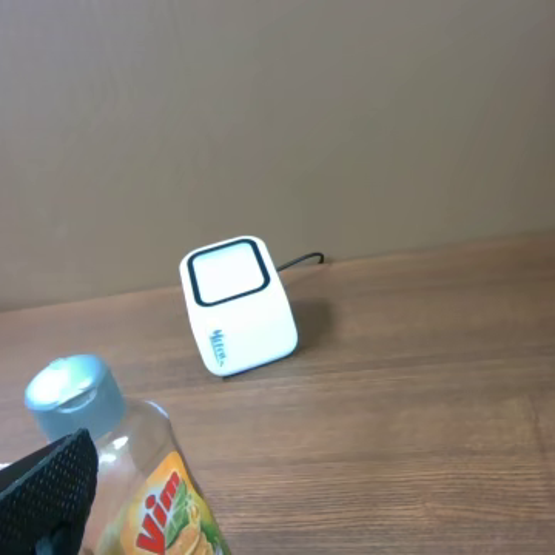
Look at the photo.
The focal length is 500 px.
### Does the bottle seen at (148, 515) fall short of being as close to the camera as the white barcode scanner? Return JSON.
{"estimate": "no"}

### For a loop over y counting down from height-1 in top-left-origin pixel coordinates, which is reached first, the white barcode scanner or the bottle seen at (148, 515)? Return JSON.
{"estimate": "the bottle"}

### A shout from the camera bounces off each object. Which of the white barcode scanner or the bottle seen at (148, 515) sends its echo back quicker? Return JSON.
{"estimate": "the bottle"}

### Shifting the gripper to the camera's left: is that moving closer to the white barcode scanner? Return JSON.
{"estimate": "yes"}

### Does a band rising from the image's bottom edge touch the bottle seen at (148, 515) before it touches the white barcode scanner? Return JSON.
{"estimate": "yes"}

